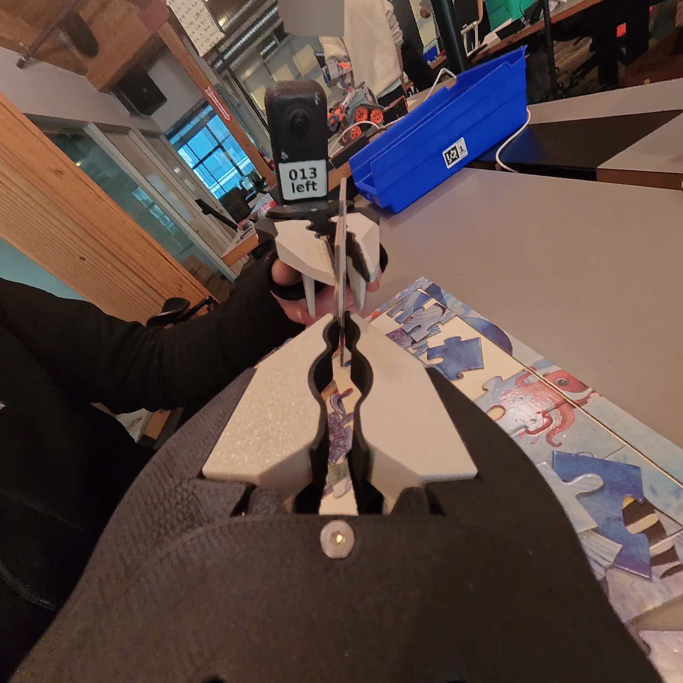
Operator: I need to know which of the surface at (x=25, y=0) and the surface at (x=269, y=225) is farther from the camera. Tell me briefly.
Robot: The surface at (x=25, y=0) is further.
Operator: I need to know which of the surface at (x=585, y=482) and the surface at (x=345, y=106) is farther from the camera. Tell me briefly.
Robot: It would be the surface at (x=345, y=106).
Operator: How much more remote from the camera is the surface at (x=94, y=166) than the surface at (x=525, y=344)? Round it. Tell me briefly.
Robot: Roughly 341 cm farther from the camera.
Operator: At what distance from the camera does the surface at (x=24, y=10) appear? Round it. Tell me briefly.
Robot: About 301 cm from the camera.
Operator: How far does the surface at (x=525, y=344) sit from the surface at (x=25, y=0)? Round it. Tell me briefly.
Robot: Roughly 557 cm in a straight line.
